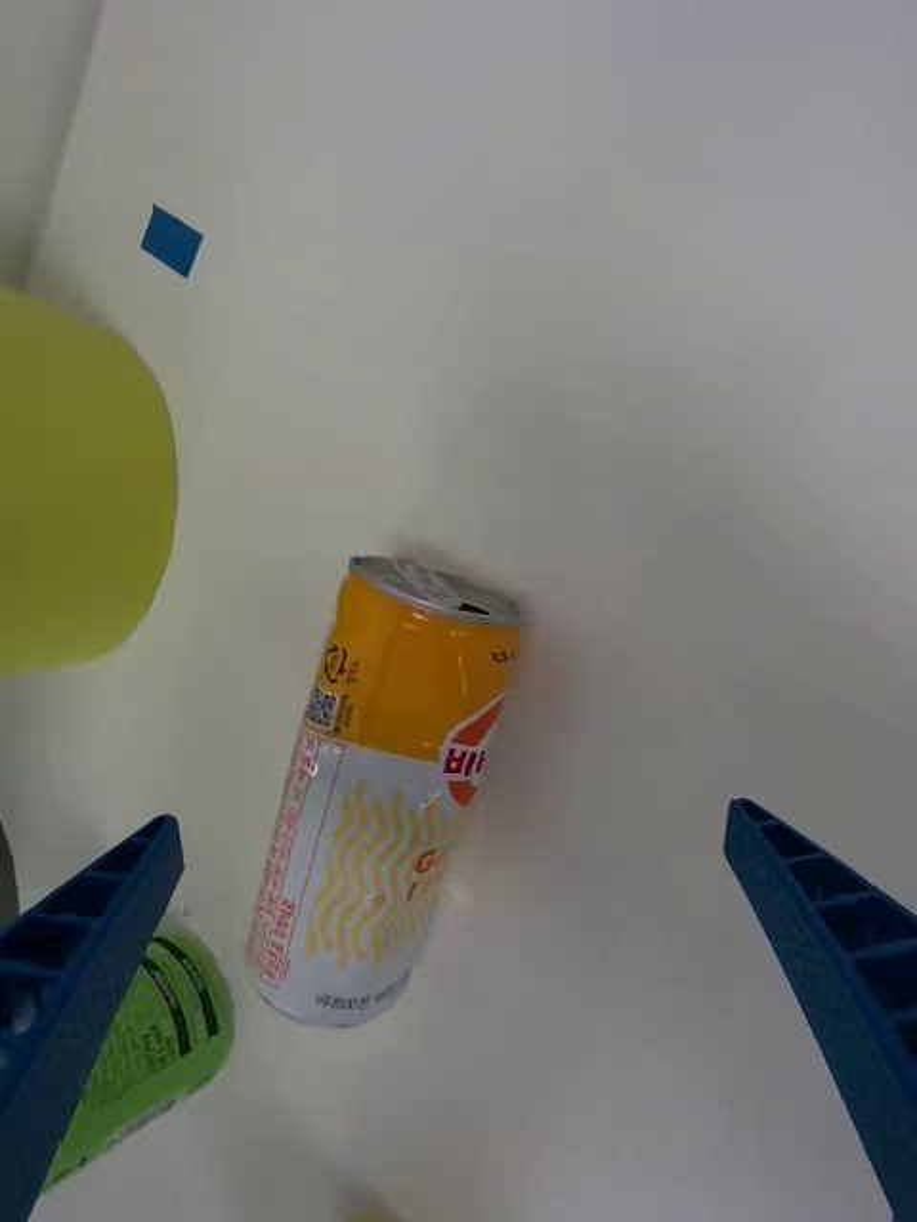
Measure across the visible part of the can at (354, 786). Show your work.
True size ≈ 5.2 cm
Edges: (289, 767), (465, 819)
Size in the image = √((465 - 289)² + (819 - 767)²) = 184 px
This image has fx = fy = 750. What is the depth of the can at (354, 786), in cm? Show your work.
Distance from the camera = focal length · true size / size in the image = 750 · 5.2 / 184 = 21.2 cm
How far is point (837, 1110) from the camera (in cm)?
18.4
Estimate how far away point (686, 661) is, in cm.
20.2
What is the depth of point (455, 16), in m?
0.24
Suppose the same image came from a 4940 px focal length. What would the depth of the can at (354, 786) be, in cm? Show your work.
Distance from the camera = focal length · true size / size in the image = 4940 · 5.2 / 184 = 139.6 cm
